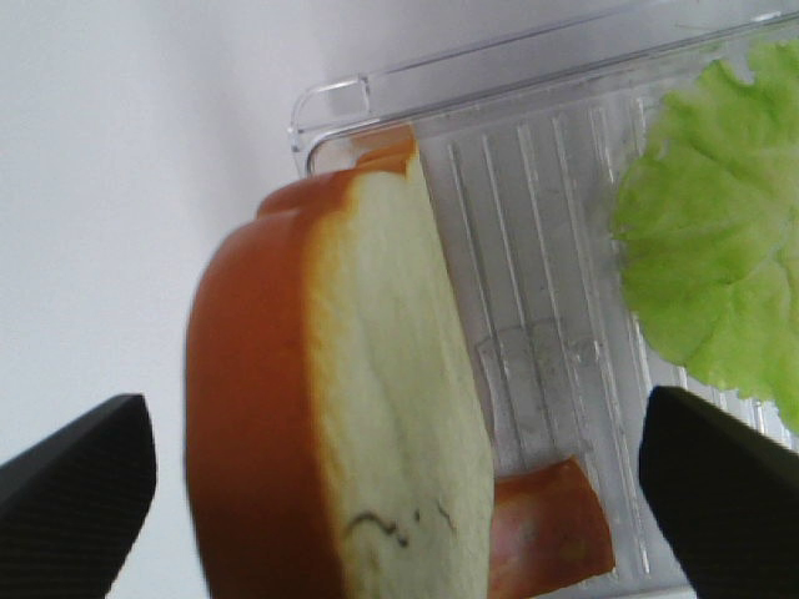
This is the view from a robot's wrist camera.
[request] If paper is unrolled rightward across the image from beyond both, which of the green lettuce leaf or the orange-brown crust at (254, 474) vanishes under it second?
[reply] the green lettuce leaf
[request] With depth measured from the camera, does `depth(the orange-brown crust) < depth(the green lettuce leaf)` hold?
[reply] yes
[request] In this photo, which way should my eyes move to go from the green lettuce leaf to the orange-brown crust, left or right?
[reply] left
[request] With two side-by-side cameras at this spot, which would have the smaller pixel offset between views: the green lettuce leaf or the orange-brown crust?
[reply] the green lettuce leaf
